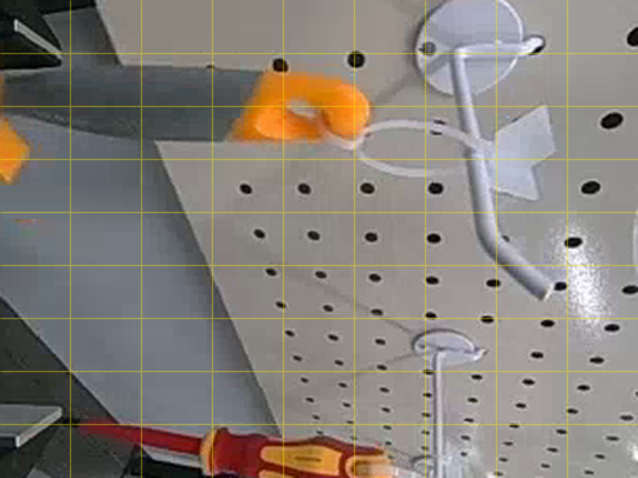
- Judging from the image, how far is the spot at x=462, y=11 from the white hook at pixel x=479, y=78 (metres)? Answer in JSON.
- {"value_m": 0.023}
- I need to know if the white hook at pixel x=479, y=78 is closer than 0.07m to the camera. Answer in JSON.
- {"value": false}
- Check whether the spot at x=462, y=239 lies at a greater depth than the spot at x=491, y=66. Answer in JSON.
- {"value": true}
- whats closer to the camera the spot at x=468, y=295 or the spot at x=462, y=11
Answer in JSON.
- {"value": "spot at x=462, y=11"}
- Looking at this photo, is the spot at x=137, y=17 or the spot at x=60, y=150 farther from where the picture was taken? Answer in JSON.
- {"value": "spot at x=60, y=150"}
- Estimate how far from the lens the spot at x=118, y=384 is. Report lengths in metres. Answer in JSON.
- {"value_m": 0.488}
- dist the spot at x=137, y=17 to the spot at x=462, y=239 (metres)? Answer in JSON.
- {"value_m": 0.165}
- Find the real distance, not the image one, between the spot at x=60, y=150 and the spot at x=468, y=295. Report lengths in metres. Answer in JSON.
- {"value_m": 0.245}
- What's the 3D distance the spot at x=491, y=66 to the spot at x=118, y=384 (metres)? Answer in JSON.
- {"value_m": 0.485}
